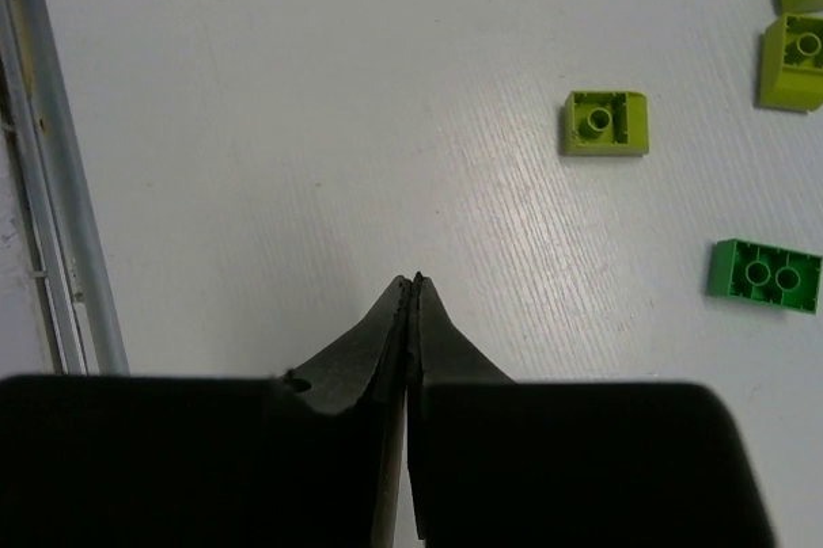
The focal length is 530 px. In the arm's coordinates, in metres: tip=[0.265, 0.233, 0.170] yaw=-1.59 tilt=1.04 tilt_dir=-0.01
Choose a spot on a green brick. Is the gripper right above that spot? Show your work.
Green brick: at (770, 276)
Spot straight below the gripper: (425, 300)
Gap right in the image ≈ 0.187 m
Gap up in the image ≈ 0.015 m
Image right, in the arm's axes = (cos(yaw), sin(yaw)) = (cos(-1.59), sin(-1.59)) = (-0.019, -1.000)
Image up, in the arm's axes = (-sin(yaw), cos(yaw)) = (1.000, -0.019)
Move = gap right * image right + gap up * image up = 0.187 * (-0.019, -1.000) + 0.015 * (1.000, -0.019) = (0.011, -0.187) m
Target = tip + move = (0.265, 0.233) + (0.011, -0.187) = (0.276, 0.046) m
Distance to move = sqrt(0.011^2 + (-0.187)^2) = 0.187 m
Lined up (within 0.02 m)? 0.187 >= 0.02, so no
